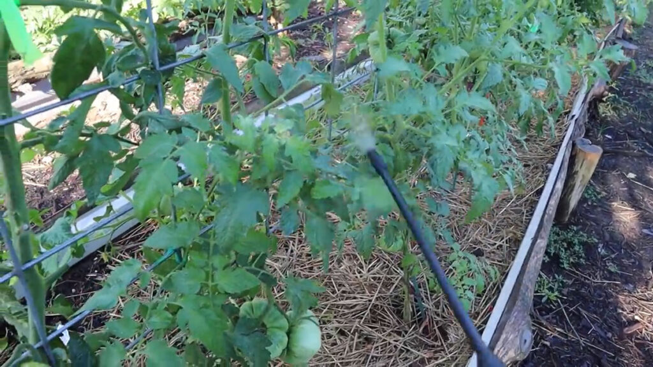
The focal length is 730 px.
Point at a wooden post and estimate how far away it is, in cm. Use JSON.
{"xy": [578, 176], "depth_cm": 183.8}
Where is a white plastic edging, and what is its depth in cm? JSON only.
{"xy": [123, 201], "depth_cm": 156.9}
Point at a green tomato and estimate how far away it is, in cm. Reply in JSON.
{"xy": [270, 323], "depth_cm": 115.4}
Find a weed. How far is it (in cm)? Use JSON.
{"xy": [567, 246], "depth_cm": 185.0}
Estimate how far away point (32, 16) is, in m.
2.086
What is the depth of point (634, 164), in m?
2.232
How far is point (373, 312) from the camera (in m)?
1.521
